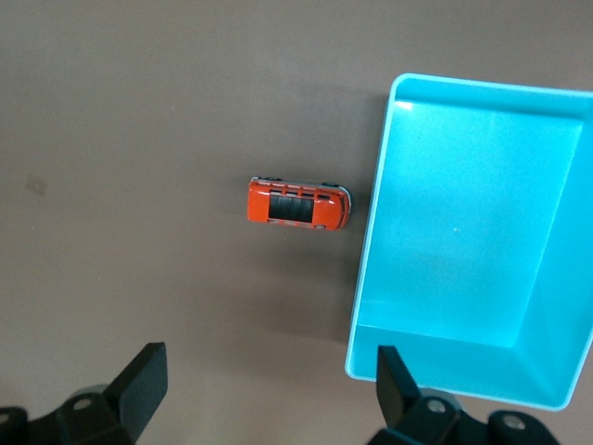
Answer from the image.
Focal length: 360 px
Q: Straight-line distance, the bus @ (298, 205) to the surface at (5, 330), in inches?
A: Estimated: 20.4 inches.
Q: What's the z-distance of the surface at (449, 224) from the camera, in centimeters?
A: Its depth is about 44.1 centimeters.
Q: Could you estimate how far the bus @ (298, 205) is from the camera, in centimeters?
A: I'd say 40.3 centimeters.
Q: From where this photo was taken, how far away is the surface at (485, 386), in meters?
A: The surface at (485, 386) sits about 0.396 meters away.
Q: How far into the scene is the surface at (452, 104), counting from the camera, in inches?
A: Estimated at 15.9 inches.
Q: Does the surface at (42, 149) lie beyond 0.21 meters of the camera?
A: yes
